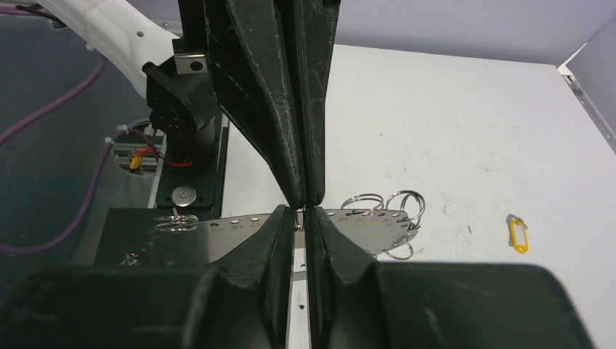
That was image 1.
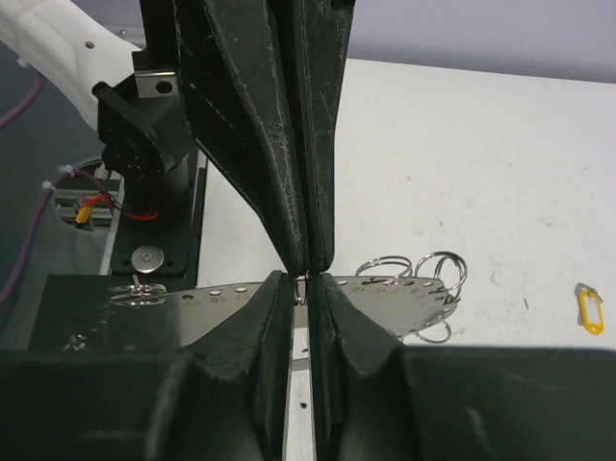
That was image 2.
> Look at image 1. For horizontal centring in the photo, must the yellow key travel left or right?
Left.
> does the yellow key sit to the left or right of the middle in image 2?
Right.
